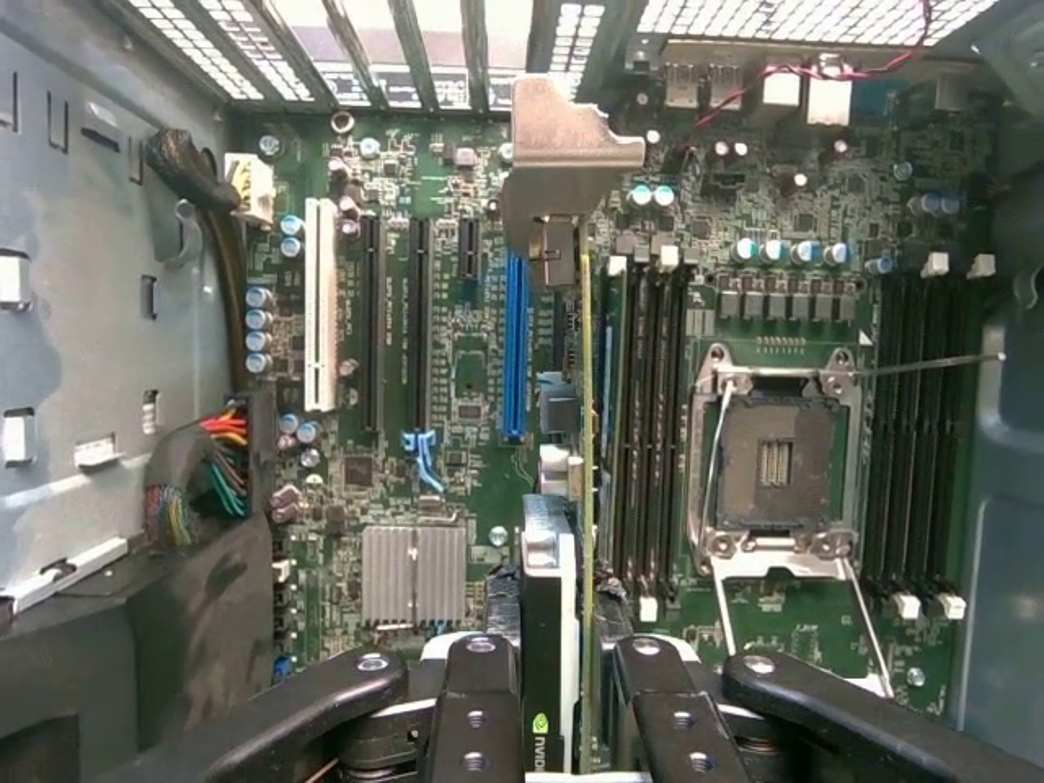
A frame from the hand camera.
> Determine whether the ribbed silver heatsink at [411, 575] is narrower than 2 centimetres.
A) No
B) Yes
A)
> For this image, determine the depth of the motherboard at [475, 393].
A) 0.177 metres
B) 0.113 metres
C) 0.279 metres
C)
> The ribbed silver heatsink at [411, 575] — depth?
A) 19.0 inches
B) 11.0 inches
B)
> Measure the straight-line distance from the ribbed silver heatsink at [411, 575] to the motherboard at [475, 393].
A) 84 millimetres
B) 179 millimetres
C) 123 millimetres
A)
